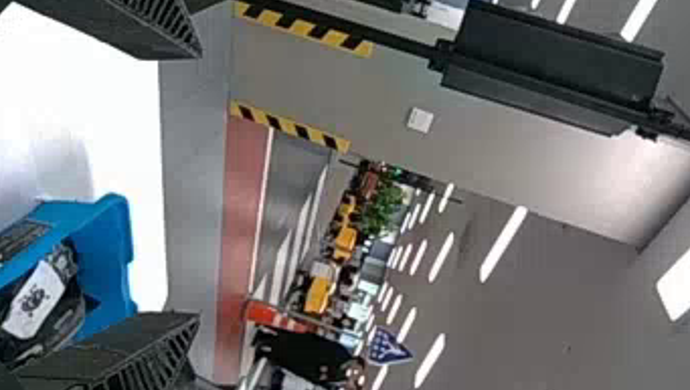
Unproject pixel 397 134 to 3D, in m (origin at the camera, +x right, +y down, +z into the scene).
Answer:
(0.311, -0.359, 2.564)

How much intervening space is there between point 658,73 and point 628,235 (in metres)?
1.385

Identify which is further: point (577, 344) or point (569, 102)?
point (577, 344)

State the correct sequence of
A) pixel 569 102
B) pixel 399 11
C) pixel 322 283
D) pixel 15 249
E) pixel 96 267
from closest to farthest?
pixel 15 249, pixel 96 267, pixel 569 102, pixel 399 11, pixel 322 283

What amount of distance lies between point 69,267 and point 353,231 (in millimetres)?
7048

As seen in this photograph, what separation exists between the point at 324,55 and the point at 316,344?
4040mm

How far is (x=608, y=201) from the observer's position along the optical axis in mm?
2435

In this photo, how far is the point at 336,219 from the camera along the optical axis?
7.593m

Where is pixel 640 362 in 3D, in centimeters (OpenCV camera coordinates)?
(154.1, 87.8, 222.6)

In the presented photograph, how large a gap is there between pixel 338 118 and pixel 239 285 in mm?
2400

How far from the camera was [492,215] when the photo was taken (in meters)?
5.010

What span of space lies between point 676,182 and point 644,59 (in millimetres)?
1181

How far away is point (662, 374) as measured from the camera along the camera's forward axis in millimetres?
2059

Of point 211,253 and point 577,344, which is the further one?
point 211,253

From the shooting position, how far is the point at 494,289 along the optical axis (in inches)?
176.87

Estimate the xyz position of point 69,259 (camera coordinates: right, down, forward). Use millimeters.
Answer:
(-305, 72, 495)

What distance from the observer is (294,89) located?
2.574 meters

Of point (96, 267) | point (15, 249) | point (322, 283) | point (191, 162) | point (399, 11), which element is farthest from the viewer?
point (322, 283)

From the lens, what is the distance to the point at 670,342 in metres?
2.072

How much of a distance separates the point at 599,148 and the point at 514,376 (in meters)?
2.113

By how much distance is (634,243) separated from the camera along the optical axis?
2537mm

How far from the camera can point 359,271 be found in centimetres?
765.6
